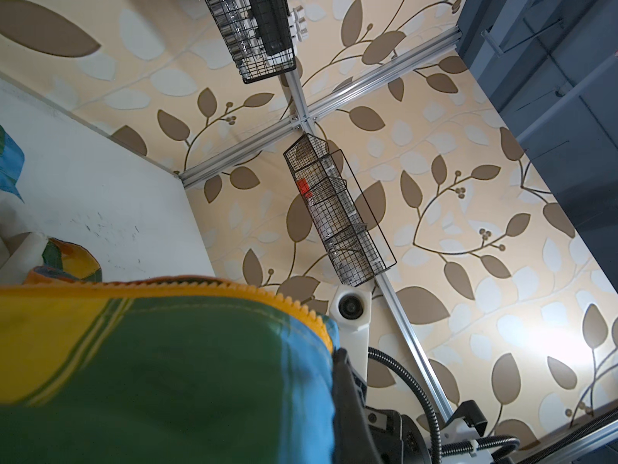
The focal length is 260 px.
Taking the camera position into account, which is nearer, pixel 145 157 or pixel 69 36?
pixel 69 36

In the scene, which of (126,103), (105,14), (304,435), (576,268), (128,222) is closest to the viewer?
(304,435)

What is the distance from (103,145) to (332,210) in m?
0.510

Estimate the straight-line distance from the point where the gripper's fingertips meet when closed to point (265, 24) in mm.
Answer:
409

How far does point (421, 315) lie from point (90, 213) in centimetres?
73.6

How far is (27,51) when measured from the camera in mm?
426

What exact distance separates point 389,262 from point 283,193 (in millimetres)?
371

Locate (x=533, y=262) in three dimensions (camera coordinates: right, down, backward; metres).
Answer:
(0.610, 0.077, -0.648)

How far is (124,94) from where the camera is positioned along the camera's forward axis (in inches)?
21.50

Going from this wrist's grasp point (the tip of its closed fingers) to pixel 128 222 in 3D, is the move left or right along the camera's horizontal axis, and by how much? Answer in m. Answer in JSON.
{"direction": "left", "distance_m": 0.344}

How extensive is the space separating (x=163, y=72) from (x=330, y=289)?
0.603 metres

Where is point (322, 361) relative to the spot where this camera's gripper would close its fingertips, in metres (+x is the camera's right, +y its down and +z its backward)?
(-0.003, -0.011, 0.008)

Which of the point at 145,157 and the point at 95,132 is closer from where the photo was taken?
the point at 95,132

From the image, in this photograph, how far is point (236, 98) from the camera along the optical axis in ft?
2.190

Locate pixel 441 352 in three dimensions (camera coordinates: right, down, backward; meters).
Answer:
(0.352, 0.296, -0.653)

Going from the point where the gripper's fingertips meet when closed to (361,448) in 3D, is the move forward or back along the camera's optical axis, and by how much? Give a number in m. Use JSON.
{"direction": "back", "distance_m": 0.036}

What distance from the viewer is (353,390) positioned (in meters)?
0.078

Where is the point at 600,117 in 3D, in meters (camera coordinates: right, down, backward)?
(2.662, -0.974, -2.125)

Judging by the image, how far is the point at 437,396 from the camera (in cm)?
61.6

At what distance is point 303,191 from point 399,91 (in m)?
0.458

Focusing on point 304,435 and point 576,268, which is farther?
point 576,268

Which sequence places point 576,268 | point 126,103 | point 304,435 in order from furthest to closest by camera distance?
point 576,268 → point 126,103 → point 304,435

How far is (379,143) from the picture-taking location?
0.775 meters

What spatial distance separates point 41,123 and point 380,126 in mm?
740

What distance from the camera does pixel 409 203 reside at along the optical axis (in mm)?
730

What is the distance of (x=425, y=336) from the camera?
0.666m

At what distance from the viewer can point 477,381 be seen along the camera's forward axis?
0.628 meters
